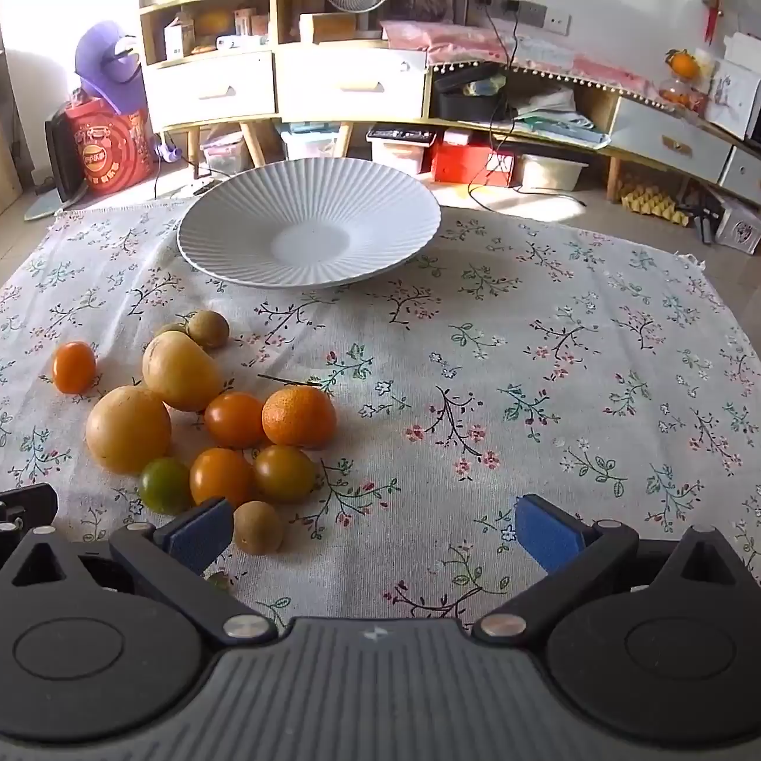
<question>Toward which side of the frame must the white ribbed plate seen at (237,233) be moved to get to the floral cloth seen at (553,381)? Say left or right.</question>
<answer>right</answer>
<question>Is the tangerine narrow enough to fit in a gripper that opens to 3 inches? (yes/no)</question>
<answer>yes</answer>
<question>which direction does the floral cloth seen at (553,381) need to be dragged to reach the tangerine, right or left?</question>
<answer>left</answer>
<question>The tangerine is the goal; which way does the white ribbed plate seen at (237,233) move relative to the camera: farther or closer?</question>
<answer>closer</answer>
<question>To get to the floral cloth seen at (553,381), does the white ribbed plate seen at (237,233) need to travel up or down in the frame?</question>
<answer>down</answer>
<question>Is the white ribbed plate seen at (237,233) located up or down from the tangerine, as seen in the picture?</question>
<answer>up</answer>
